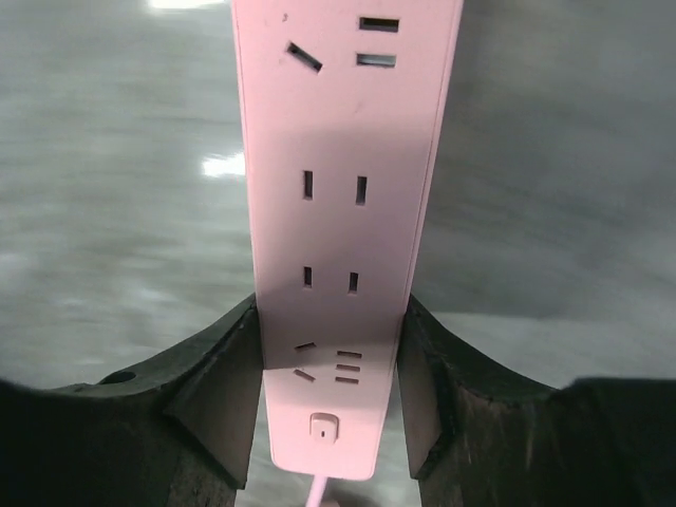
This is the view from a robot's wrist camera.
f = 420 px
[request] Tell me the depth offset from the surface at x=614, y=226 to the surface at x=63, y=329.
Options: 19.2 cm | 9.0 cm
[reply] 9.0 cm
[request] Tell me the depth offset from the surface at x=127, y=393 to the surface at x=173, y=56.
Options: 5.6 cm | 2.7 cm
[reply] 5.6 cm
[request] Tell me the depth offset from the surface at x=455, y=442 to the surface at x=287, y=186.
Options: 4.3 cm | 6.7 cm
[reply] 4.3 cm
[request] Give me the range from the camera to the surface at x=142, y=470.
Options: 9.4 cm | 6.1 cm
[reply] 6.1 cm
[request] How far would I have to move to get from the surface at x=142, y=470 to the surface at x=614, y=226 in a straight line?
Options: 3.0 cm | 6.2 cm | 26.8 cm | 12.9 cm
[reply] 12.9 cm
[request] I'd like to know the distance between the surface at x=173, y=56 and the surface at x=127, y=393.
Options: 2.7 cm | 9.7 cm | 5.1 cm | 18.5 cm
[reply] 9.7 cm
